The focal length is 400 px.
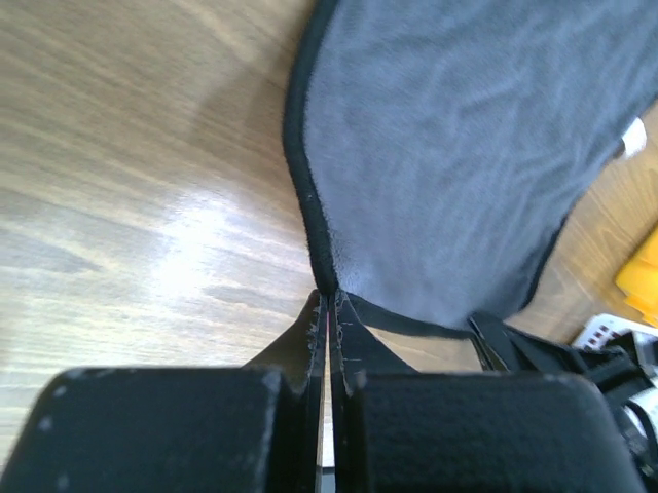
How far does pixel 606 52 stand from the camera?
0.28 meters

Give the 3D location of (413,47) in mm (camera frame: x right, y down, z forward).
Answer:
(41, -98, 198)

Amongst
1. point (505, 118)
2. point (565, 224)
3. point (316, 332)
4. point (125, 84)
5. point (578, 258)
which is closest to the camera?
point (316, 332)

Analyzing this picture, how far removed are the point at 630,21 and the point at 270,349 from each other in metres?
0.34

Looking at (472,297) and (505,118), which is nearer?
(505,118)

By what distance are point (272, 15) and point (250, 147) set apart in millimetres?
53

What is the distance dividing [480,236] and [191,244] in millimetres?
214

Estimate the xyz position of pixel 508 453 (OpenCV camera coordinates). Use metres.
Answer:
(0.013, 0.016, 0.030)

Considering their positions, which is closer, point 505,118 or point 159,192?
point 159,192

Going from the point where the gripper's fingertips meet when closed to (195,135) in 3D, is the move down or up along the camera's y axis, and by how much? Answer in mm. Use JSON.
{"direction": "up", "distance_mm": 63}

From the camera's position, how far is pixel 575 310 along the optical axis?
0.47 meters

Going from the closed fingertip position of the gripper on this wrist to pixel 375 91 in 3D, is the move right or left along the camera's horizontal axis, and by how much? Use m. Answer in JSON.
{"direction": "right", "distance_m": 0.024}

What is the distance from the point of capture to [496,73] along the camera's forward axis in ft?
0.77

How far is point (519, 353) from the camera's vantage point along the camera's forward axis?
0.31 meters

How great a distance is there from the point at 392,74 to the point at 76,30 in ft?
0.44

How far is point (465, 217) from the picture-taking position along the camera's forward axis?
0.28 m

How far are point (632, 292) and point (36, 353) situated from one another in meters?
0.56

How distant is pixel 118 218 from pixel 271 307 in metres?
0.10

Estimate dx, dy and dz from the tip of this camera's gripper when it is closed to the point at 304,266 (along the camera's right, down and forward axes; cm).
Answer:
(-1.3, -0.6, 7.8)

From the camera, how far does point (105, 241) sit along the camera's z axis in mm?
166

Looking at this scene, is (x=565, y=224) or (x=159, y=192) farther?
(x=565, y=224)

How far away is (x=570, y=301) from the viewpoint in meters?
0.44

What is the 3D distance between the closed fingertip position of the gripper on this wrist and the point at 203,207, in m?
0.07

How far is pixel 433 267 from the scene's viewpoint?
0.30 metres

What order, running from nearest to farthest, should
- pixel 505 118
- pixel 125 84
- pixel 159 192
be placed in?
pixel 125 84 → pixel 159 192 → pixel 505 118

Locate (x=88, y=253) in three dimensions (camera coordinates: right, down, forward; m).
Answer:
(-0.101, 0.003, 0.165)

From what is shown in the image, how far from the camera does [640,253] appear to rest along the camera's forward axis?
0.47 m
